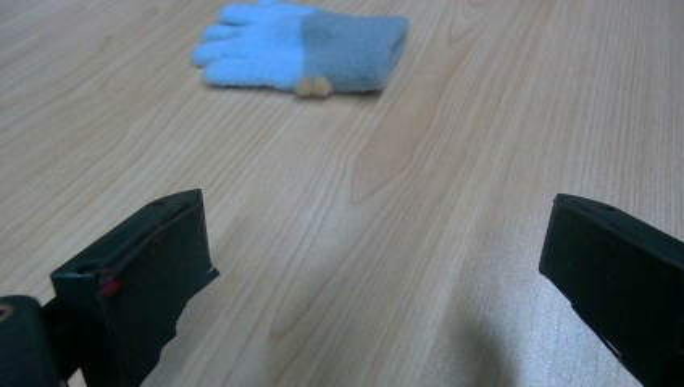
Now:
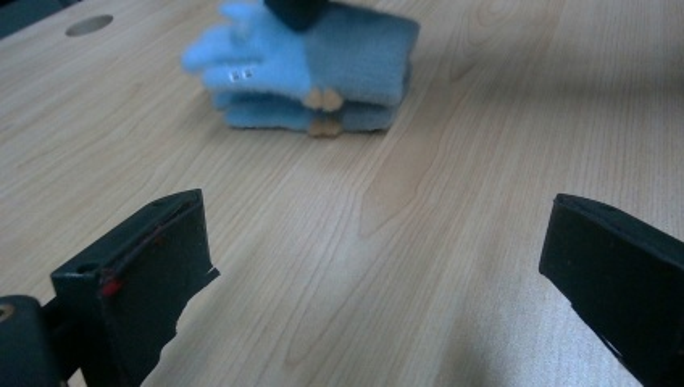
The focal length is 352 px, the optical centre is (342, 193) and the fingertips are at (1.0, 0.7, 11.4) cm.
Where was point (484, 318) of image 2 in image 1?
[482, 289]
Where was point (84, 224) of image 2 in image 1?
[48, 186]
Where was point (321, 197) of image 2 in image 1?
[310, 161]
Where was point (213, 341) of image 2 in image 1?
[192, 311]
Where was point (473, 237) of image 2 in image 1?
[471, 205]
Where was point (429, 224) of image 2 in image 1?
[425, 191]
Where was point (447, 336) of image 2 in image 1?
[443, 307]
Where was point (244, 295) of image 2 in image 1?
[226, 264]
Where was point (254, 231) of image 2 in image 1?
[237, 195]
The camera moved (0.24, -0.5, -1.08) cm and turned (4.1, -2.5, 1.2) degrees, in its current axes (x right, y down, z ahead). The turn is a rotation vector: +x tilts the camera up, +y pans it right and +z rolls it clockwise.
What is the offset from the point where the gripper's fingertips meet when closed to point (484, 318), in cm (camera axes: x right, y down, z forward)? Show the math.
Match in image 1: (482, 289)
Lens distortion: small
With the camera's turn undone = (482, 289) rotated by (-4.1, 2.5, -1.2) degrees = (506, 316)
Disparity in x = 506 - 484 = 22 px
Pixels from centre = 506 - 342 = 164 px
Depth = (focal length * move right - pixels from centre * move ahead) / disparity = (352 * 0.24 - 164 * (-1.08)) / 22 = (84.48 - (-177.12)) / 22 = 261.6 / 22 = 11.9 cm
Right of the camera = (x - centre x) * depth / focal length = (484 - 342) * 11.9 / 352 = 4.8 cm
Down from the camera = (y - centre y) * depth / focal length = (318 - 193) * 11.9 / 352 = 4.2 cm
From the fingertips = (right, down, depth) - fingertips = (4.8, 4.2, 11.9) - (1.0, 0.7, 11.4) = (3.8, 3.5, 0.5) cm
Between the fingers? no
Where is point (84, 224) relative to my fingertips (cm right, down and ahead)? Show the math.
Match in image 1: (48, 186)
Lens distortion: small
With the camera's turn undone = (48, 186) rotated by (-4.1, 2.5, -1.2) degrees = (73, 217)
Disparity in x = 73 - 84 = -11 px
Pixels from centre = 73 - 342 = -269 px
Depth = (focal length * move right - pixels from centre * move ahead) / disparity = (352 * 0.24 - (-269) * (-1.08)) / (-11) = (84.48 - 290.52) / (-11) = -206.04 / (-11) = 18.7 cm
Right of the camera: about -13.9 cm
Down from the camera: about 1.7 cm
From the fingertips = (right, down, depth) - fingertips = (-13.9, 1.7, 18.7) - (1.0, 0.7, 11.4) = (-14.9, 1.0, 7.3) cm
Between the fingers? no
